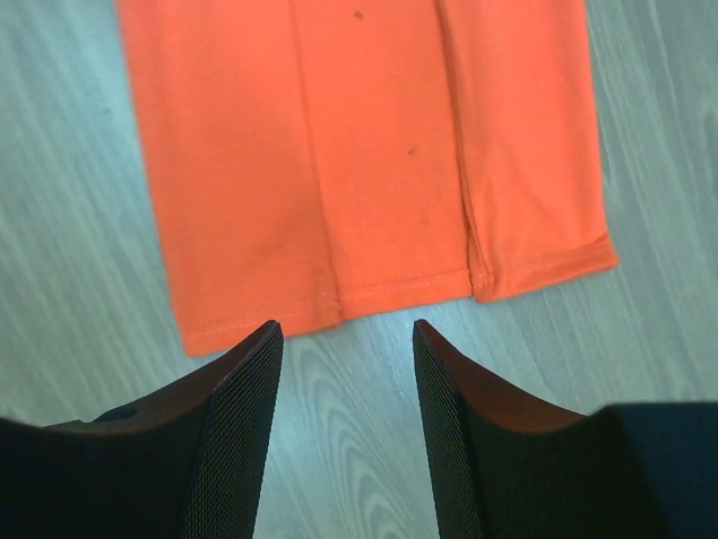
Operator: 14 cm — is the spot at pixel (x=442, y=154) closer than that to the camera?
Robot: No
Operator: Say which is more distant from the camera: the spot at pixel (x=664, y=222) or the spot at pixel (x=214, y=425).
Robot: The spot at pixel (x=664, y=222)
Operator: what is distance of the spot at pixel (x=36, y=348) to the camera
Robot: 25.2 cm
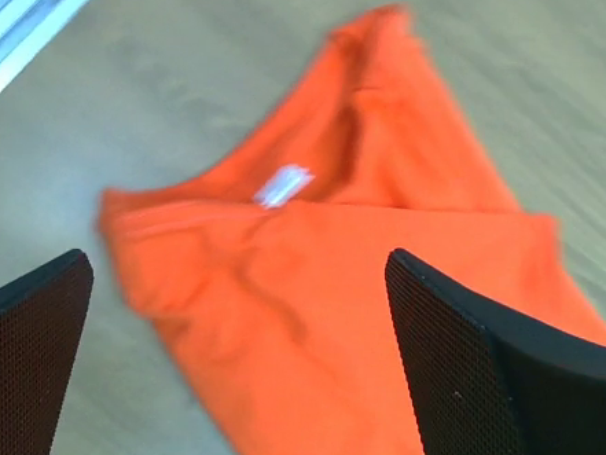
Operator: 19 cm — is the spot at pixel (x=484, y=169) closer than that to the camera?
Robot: No
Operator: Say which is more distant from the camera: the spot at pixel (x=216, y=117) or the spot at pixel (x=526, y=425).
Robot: The spot at pixel (x=216, y=117)
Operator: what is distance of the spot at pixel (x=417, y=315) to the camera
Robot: 12.7 cm
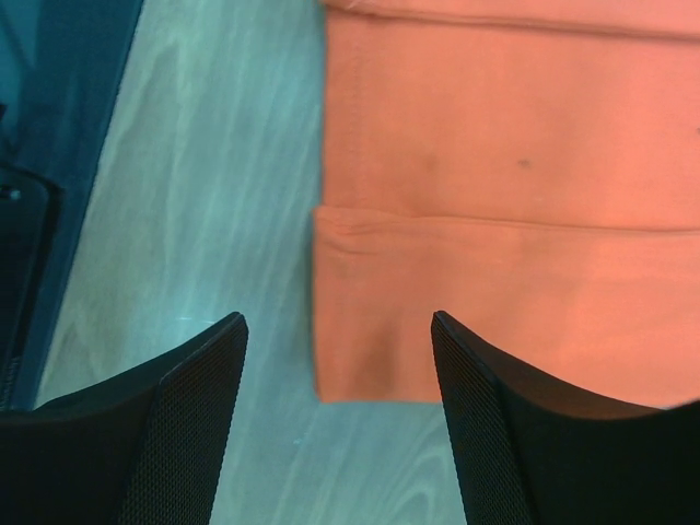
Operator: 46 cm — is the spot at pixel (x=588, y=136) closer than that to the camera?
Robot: Yes
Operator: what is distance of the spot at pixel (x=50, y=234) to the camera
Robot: 19.5 cm
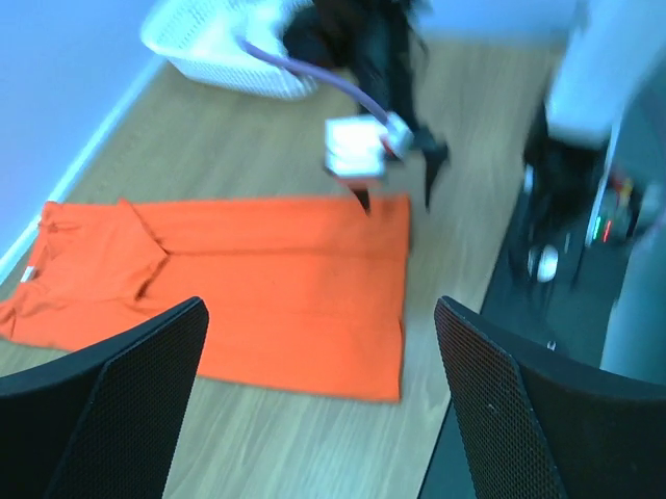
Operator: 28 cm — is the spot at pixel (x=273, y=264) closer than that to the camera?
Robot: No
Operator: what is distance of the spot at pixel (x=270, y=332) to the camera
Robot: 48.9 cm
